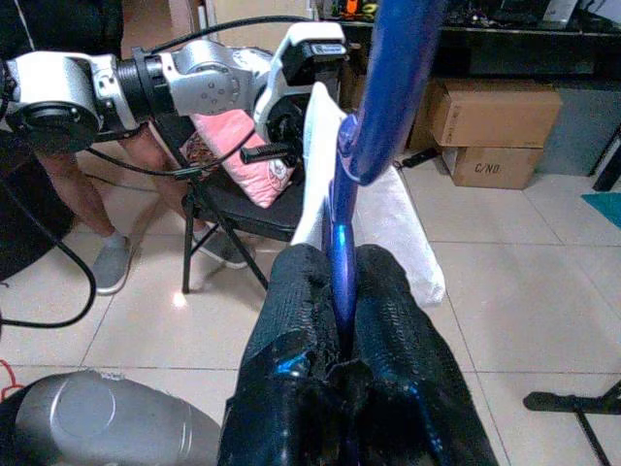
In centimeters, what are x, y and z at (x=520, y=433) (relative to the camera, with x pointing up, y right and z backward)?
(-49.3, 49.8, -93.2)

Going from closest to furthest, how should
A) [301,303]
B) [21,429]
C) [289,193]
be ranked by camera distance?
1. [301,303]
2. [21,429]
3. [289,193]

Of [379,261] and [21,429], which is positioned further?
[21,429]

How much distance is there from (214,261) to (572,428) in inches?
42.97

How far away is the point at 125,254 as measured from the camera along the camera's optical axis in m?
1.296

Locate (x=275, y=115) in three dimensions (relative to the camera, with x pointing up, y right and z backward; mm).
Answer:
(103, -34, -359)

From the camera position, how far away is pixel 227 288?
1229 mm

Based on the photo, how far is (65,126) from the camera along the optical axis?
30.9 centimetres

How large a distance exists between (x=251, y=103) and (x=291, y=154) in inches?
2.62

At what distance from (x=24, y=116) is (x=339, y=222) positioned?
319mm

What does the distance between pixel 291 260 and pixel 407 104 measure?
4.1 cm

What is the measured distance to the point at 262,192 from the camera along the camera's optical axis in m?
0.961

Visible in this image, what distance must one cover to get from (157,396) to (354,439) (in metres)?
0.406

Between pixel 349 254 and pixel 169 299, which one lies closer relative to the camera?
pixel 349 254

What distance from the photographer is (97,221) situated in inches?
47.08

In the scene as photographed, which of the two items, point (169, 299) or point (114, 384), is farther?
point (169, 299)

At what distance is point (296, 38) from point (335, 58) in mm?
35

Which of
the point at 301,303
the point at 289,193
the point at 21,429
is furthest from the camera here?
the point at 289,193

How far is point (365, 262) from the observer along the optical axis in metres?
0.082

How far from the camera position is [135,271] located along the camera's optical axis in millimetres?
1280

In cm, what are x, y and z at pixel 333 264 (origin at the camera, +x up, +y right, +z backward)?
(-0.8, 0.4, -8.0)

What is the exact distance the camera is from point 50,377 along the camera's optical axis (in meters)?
0.337

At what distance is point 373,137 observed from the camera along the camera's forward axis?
58 millimetres
